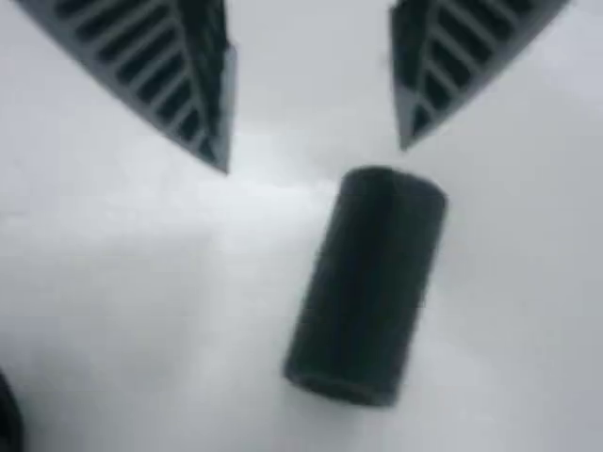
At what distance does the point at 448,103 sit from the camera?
10.1cm

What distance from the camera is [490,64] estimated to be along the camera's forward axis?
0.282ft

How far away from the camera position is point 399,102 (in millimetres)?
114

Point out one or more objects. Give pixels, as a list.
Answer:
- black sleeve (366,282)

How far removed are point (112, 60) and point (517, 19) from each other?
0.254ft

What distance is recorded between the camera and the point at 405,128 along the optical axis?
115 mm

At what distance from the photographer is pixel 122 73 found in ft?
0.297

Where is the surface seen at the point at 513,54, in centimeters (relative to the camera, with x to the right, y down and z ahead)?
(4.2, -3.2, 8.3)

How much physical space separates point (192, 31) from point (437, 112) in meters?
0.059

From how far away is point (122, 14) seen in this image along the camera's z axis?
0.269 ft

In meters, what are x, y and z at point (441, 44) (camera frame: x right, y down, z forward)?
(0.030, -0.037, 0.090)

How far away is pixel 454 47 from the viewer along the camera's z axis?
8.7 cm

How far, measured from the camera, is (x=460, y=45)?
86 mm
